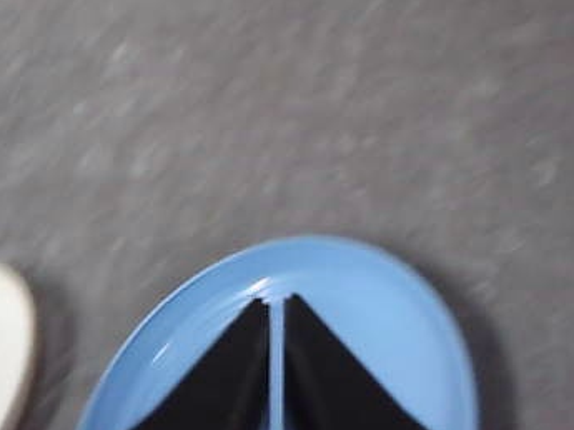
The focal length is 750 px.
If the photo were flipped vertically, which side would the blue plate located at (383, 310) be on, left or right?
right
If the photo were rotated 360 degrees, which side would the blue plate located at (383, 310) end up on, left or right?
right
